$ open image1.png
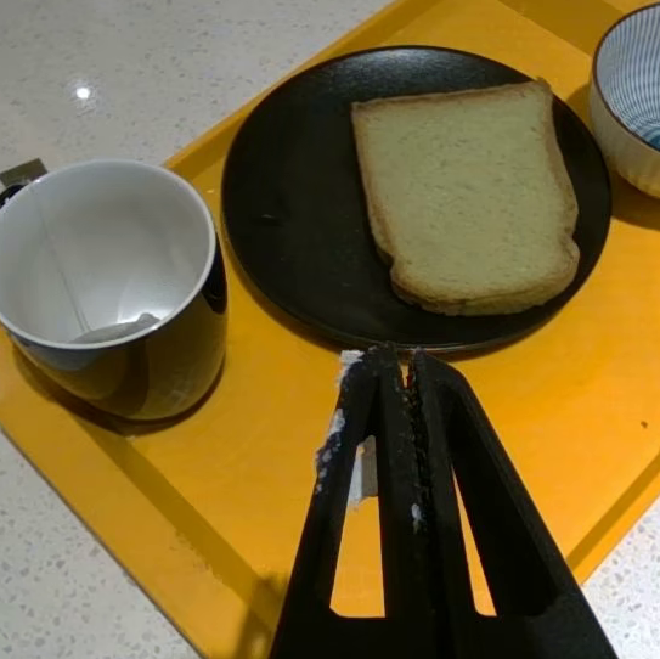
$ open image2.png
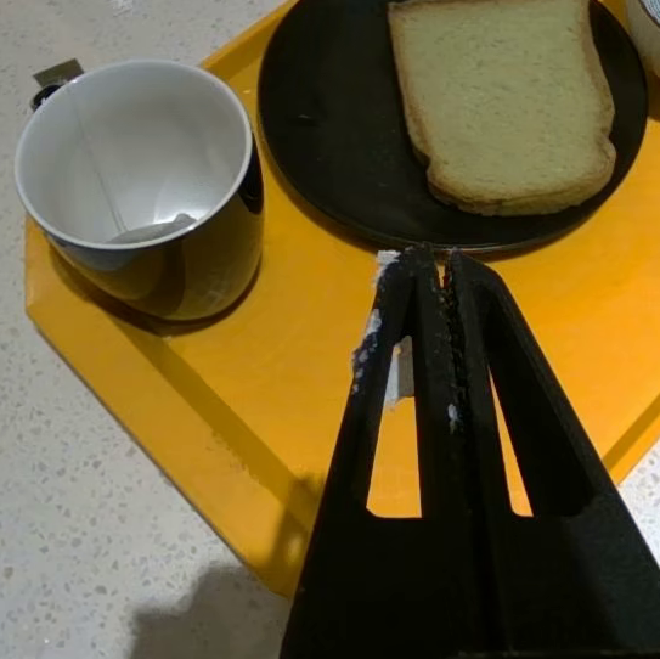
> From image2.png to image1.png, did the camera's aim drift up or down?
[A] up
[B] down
A
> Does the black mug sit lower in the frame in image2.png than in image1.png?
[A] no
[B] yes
A
